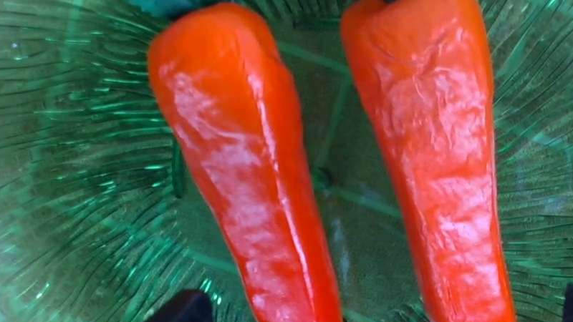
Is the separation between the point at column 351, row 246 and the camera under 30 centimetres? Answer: yes
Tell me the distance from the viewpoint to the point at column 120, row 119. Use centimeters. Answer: Maybe 23.3 centimetres.
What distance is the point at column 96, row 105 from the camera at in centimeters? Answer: Approximately 23.2 centimetres.
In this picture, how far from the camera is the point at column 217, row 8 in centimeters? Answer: 18.4 centimetres or so.
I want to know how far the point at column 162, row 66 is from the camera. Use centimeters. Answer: Estimated at 18.4 centimetres.
